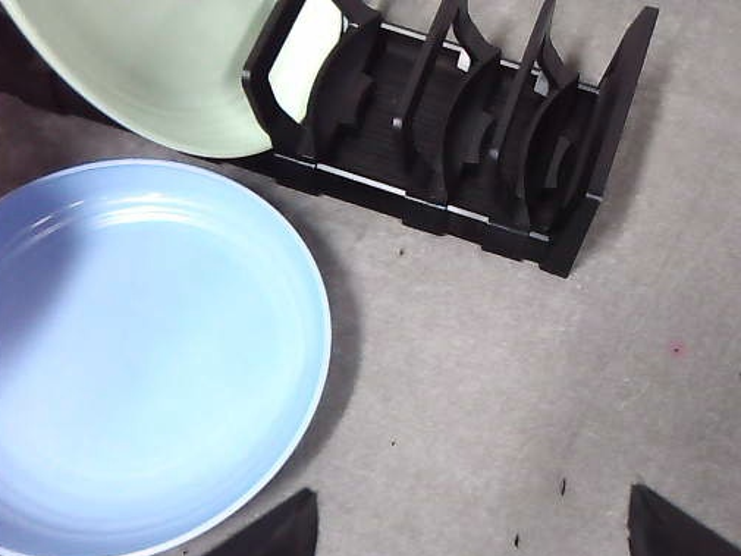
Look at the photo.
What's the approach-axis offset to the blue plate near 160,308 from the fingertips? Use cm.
22.1
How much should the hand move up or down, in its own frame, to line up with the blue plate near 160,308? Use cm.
3.1 down
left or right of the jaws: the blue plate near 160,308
left
